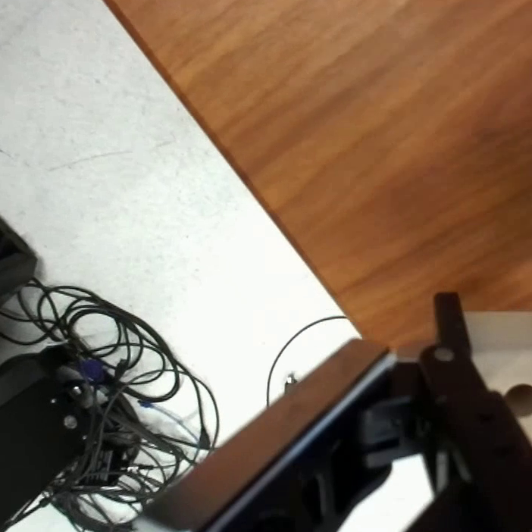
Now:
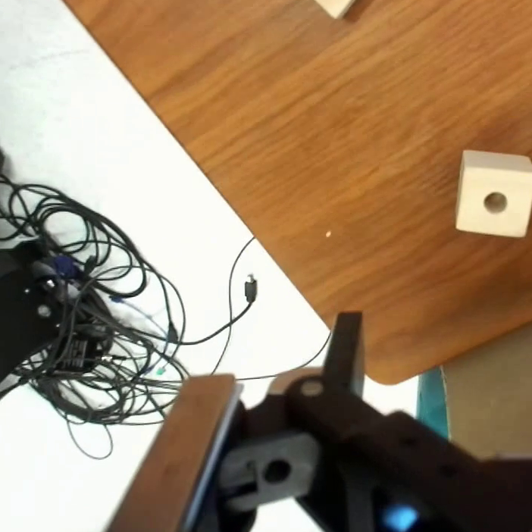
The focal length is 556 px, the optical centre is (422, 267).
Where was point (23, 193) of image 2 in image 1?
[53, 296]
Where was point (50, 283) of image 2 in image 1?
[76, 389]
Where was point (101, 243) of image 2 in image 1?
[133, 346]
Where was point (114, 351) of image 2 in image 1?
[140, 459]
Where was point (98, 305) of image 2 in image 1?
[126, 411]
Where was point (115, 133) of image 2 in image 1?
[154, 233]
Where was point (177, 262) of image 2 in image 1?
[215, 360]
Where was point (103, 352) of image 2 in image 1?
[129, 461]
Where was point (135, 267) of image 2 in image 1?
[167, 371]
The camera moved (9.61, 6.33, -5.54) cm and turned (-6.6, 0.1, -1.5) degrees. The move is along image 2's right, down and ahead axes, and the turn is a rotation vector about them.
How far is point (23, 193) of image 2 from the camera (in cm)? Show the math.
In image 1: (53, 296)
Lens distortion: small
Corrected for the turn = (53, 296) rotated by (6.6, -0.1, 1.5) degrees = (51, 222)
Disparity in y = 222 - 193 = 29 px
Pixels from centre = 222 - 267 = -45 px
Depth = (focal length * move down - pixels from centre * move ahead) / disparity = (556 * 6.33 - (-45) * (-5.54)) / 29 = (3519.48 - 249.3) / 29 = 3270.18 / 29 = 112.8 cm
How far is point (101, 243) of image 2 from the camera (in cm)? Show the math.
In image 1: (133, 346)
Lens distortion: small
Corrected for the turn = (133, 346) rotated by (6.6, -0.1, 1.5) degrees = (133, 274)
Disparity in x = 133 - 101 = 32 px
Pixels from centre = 133 - 422 = -289 px
Depth = (focal length * move right - pixels from centre * move ahead) / disparity = (556 * 9.61 - (-289) * (-5.54)) / 32 = (5343.16 - 1601.06) / 32 = 3742.1 / 32 = 116.9 cm
